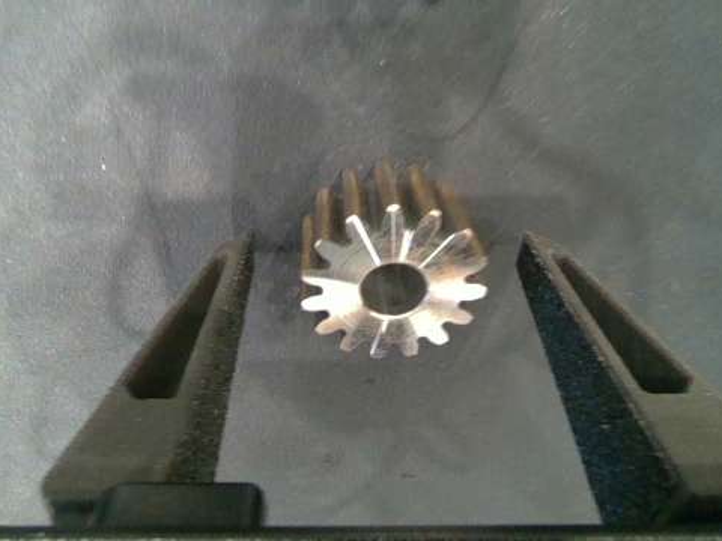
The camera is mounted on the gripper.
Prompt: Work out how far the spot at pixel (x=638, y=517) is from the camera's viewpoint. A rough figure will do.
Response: Somewhere near 7 cm.

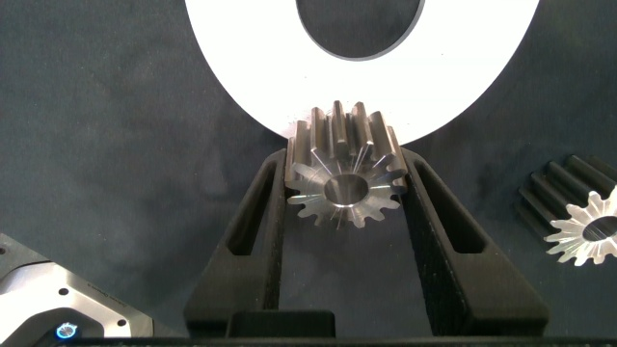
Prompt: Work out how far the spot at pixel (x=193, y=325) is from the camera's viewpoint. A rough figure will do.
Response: Somewhere near 6 cm.

